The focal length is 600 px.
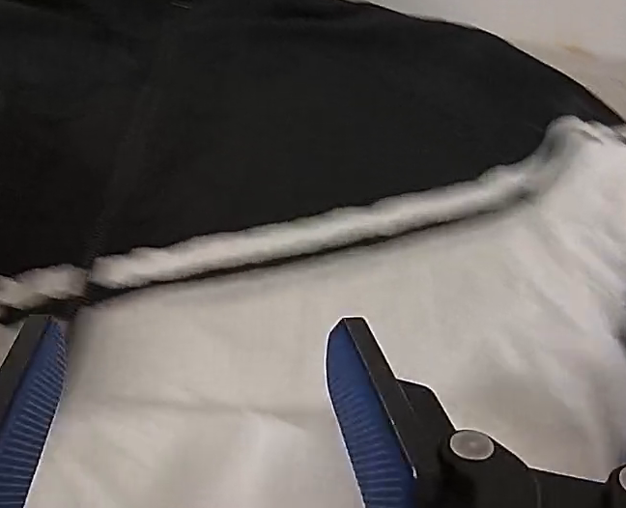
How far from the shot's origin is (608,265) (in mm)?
314

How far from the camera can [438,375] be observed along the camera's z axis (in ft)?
0.906

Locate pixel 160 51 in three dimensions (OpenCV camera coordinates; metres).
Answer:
(-0.113, -0.153, 0.423)

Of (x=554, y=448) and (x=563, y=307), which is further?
(x=563, y=307)

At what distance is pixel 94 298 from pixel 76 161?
109mm

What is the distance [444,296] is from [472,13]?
0.351 metres

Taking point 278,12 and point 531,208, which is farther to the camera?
point 278,12

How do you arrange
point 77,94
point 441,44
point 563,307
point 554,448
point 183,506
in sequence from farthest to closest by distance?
point 441,44 → point 77,94 → point 563,307 → point 554,448 → point 183,506

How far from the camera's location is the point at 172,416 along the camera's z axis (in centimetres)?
22.5

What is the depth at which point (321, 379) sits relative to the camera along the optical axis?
0.870 feet

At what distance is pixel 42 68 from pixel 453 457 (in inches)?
16.48

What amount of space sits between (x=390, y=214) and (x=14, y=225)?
0.214m

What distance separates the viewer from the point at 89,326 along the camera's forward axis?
0.267 metres

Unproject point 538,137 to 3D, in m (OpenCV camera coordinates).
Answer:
(0.164, -0.077, 0.401)

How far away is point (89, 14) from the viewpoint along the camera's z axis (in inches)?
16.37

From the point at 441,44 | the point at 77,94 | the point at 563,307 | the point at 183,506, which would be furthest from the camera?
the point at 441,44

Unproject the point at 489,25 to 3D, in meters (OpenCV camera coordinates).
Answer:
(0.185, -0.220, 0.553)

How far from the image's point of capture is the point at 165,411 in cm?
22.6

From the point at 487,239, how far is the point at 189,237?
175 millimetres

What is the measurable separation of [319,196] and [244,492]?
18.9 cm

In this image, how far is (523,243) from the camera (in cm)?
34.9

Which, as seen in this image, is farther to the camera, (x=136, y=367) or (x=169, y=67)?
(x=169, y=67)

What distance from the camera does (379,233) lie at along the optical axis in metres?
0.342
